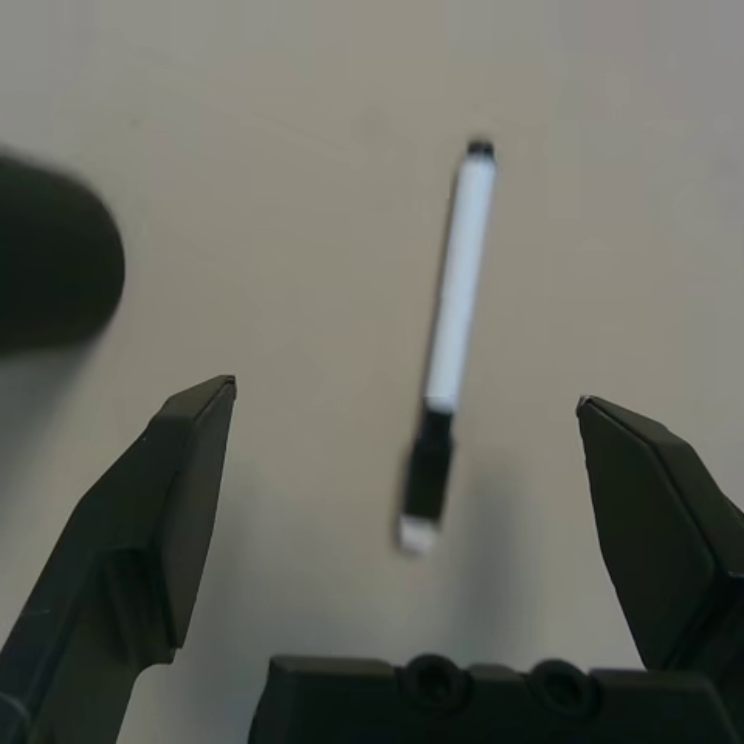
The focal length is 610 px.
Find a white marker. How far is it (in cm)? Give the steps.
Location: (476, 179)
Opposite edges: (414, 552), (484, 141)
Size in pixels = √((484 − 414)² + (552 − 141)²) = 417 px
Real size ≈ 12.5 cm
Depth = focal length × real size / size in pixels = 610 × 12.5 / 417 = 18.3 cm
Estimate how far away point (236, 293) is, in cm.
20.0
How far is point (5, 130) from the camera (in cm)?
21.8
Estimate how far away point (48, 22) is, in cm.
20.7
